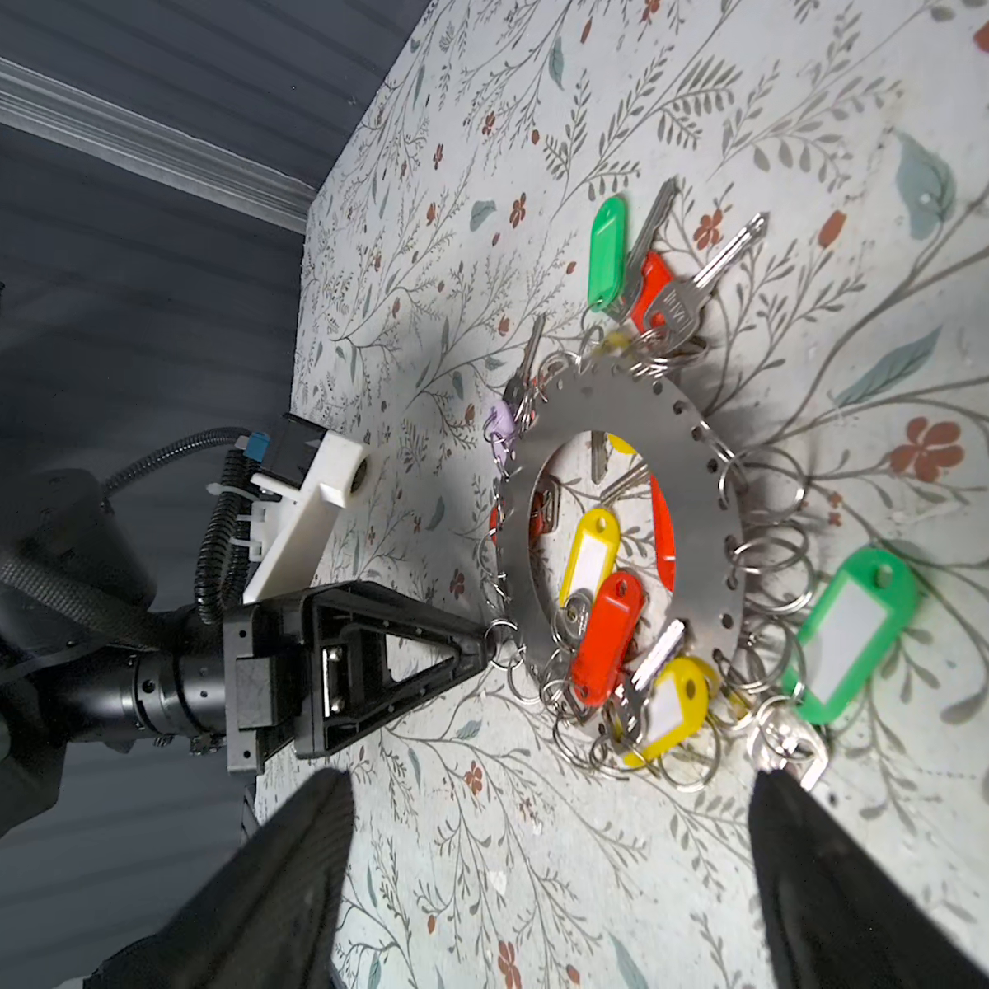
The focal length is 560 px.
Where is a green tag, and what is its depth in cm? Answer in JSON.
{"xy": [863, 612], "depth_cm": 14.2}
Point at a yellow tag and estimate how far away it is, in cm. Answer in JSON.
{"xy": [593, 554], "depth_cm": 23.0}
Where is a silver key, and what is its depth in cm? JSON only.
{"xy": [681, 297], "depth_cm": 20.6}
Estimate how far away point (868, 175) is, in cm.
15.8
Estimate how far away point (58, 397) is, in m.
0.621
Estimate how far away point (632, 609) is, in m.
0.206
